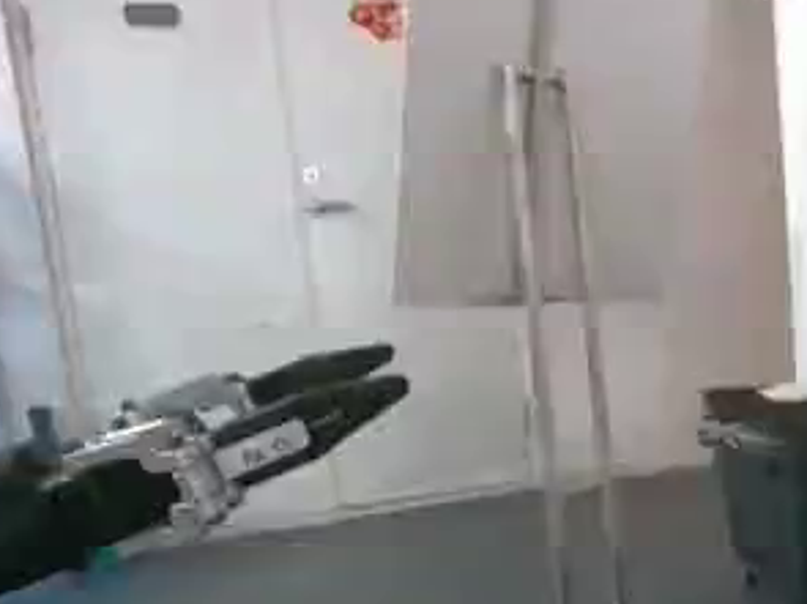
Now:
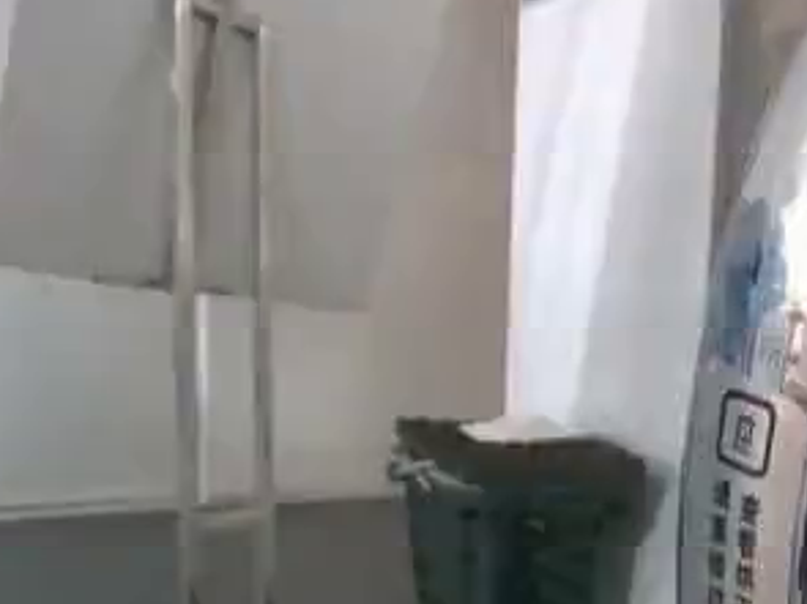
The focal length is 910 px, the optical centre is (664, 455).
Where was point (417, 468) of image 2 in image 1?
[725, 432]
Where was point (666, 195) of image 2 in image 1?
out of view
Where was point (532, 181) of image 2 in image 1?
[801, 157]
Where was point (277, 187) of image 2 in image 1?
[591, 205]
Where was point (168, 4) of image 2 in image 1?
[499, 76]
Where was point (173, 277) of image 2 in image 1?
[524, 294]
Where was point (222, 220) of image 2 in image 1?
[553, 240]
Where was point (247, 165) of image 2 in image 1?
[567, 192]
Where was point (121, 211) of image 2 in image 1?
[482, 247]
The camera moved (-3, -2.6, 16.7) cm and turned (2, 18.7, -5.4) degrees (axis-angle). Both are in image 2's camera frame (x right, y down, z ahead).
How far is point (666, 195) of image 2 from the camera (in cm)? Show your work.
In image 1: out of view, so can't triangulate
Estimated depth: about 157.6 cm
